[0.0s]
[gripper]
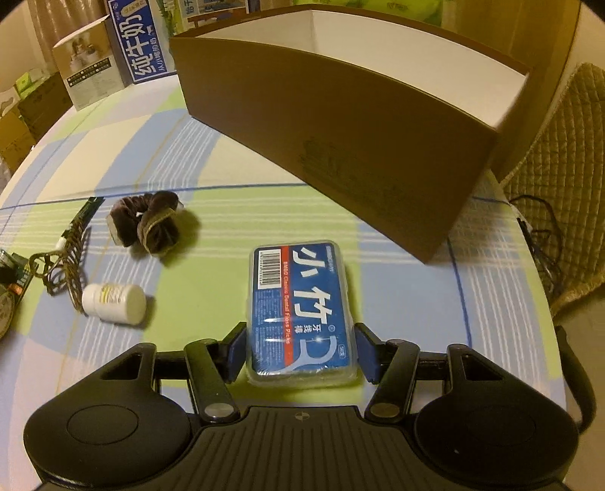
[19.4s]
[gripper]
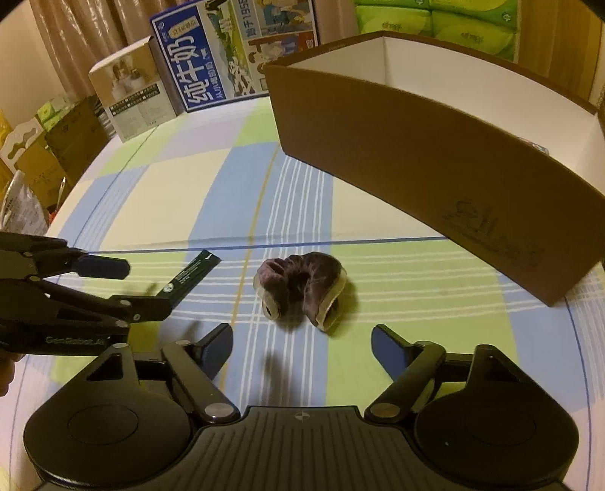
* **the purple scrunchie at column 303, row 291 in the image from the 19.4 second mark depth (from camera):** 195 millimetres
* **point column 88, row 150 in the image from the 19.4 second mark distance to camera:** 945 millimetres
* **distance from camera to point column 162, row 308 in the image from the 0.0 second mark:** 187 millimetres
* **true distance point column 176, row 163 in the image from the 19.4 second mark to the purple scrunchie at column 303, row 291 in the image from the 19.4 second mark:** 314 millimetres
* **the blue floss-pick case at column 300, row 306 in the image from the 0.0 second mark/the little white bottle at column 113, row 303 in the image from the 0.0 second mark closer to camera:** the blue floss-pick case
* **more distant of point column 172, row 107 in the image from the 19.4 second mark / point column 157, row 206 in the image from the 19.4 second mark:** point column 172, row 107 in the image from the 19.4 second mark
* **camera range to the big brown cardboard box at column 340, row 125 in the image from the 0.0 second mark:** 167 millimetres
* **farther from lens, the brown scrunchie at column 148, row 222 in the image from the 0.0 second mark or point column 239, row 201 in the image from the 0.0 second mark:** point column 239, row 201 in the image from the 0.0 second mark
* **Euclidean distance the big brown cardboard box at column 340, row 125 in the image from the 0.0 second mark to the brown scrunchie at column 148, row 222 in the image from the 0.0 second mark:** 149 millimetres
